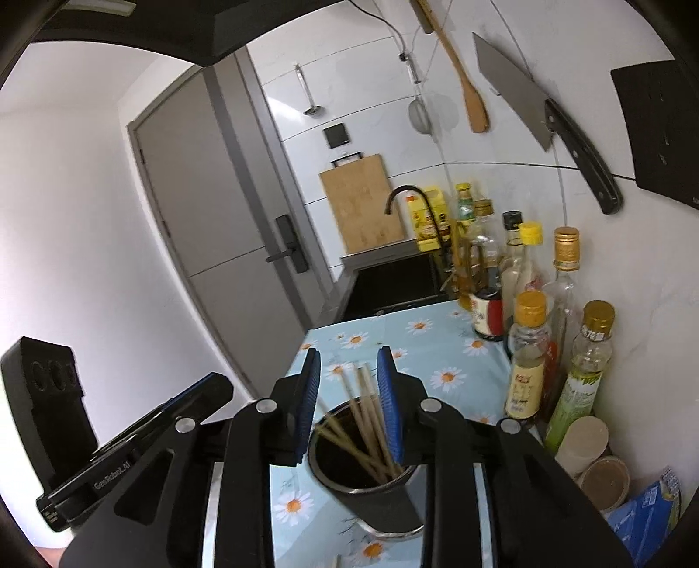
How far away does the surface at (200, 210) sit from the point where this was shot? 1.20 m
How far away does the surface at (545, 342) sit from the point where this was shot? 0.22 m
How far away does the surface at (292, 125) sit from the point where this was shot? 0.94 m
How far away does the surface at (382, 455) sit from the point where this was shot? 0.23 m
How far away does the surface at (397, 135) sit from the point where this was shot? 0.90 m
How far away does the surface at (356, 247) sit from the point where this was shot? 1.11 m
